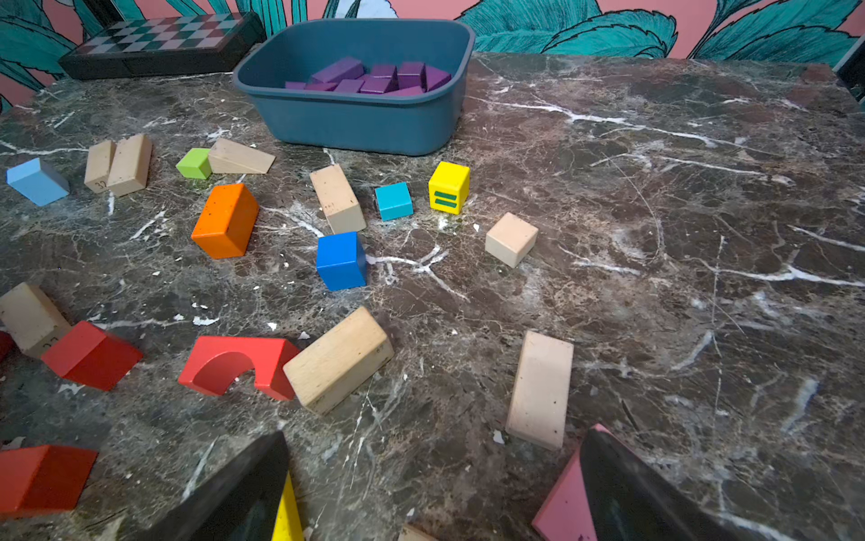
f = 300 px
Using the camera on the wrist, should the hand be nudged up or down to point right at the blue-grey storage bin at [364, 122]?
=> Up.
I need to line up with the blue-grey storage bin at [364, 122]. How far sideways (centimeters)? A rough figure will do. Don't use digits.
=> Left by seven centimetres.
